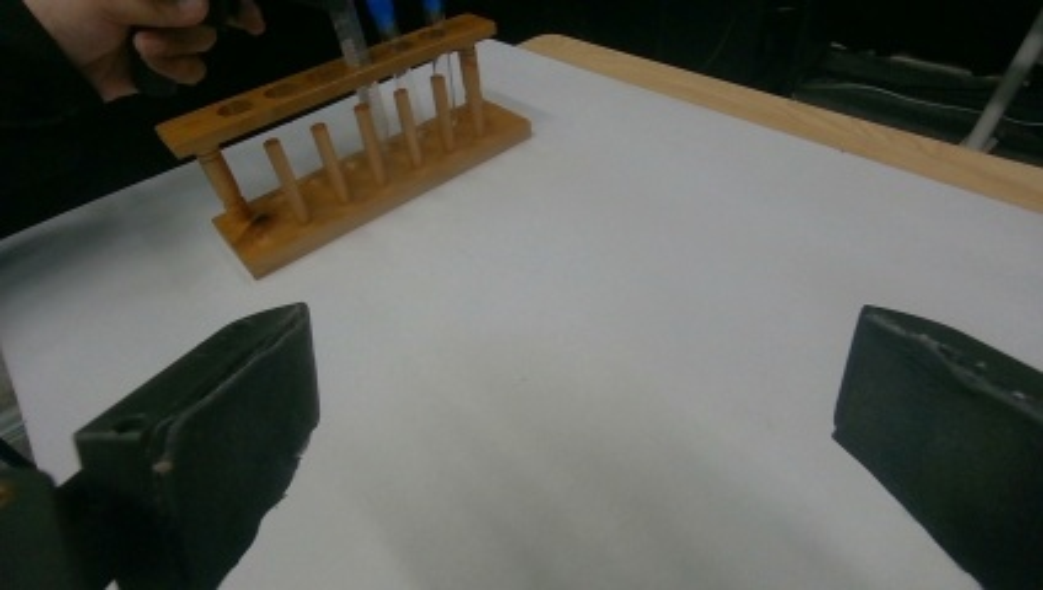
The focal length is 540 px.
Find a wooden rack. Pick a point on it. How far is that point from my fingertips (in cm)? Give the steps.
Where the fingertips would meet: pixel (563, 325), depth ≈ 11.2 cm
Wooden rack: pixel (274, 227), depth ≈ 35.5 cm
Ahead = object depth − fingertip depth = 35.5 − 11.2 = 24.3 cm
Right of the fingertips ≈ -17.3 cm
Down from the fingertips ≈ -5.1 cm
Total distance = √(ahead² + right² + down²) = √(24.3² + (-17.3)² + (-5.1)²) = 30.3 cm
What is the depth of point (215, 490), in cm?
6.3
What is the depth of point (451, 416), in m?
0.257
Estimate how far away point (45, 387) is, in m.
0.291
